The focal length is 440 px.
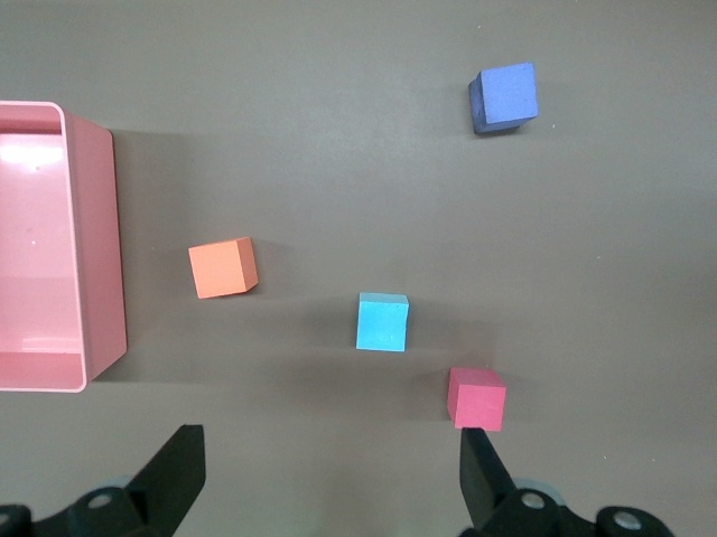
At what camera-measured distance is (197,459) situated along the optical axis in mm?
144

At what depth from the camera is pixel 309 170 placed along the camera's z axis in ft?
1.823

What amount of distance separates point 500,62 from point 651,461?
58.2cm

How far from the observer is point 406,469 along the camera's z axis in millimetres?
617

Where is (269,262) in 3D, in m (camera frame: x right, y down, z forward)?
(-0.123, -0.015, 0.576)

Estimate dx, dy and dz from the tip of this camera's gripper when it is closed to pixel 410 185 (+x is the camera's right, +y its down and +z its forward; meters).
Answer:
(0.072, -0.175, 0.391)

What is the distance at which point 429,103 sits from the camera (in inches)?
21.23

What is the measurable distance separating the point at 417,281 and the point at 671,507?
1.617 ft

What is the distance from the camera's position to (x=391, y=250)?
0.569 metres

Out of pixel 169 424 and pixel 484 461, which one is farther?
pixel 169 424

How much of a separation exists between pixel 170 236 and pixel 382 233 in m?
0.280

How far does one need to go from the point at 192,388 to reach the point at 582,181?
591 millimetres

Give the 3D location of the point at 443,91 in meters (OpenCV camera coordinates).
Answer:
(0.101, -0.226, 0.537)

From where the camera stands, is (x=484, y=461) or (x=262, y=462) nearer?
(x=484, y=461)

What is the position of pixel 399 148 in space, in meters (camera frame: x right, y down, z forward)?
(0.047, -0.158, 0.549)

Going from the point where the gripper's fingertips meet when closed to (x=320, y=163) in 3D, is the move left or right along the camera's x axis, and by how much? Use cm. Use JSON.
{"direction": "left", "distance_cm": 4.2}

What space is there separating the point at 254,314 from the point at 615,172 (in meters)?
0.503

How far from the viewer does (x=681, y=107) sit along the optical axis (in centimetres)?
53.2

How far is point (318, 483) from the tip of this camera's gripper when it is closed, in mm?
523

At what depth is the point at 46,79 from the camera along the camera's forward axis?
54.6 centimetres

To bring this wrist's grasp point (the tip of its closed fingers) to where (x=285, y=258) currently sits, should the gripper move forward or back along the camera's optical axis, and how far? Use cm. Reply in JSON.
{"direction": "forward", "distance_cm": 41.0}

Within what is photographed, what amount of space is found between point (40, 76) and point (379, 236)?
474 millimetres

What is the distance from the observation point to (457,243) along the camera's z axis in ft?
1.855

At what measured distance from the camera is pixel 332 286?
0.579 m

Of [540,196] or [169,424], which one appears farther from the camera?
[169,424]
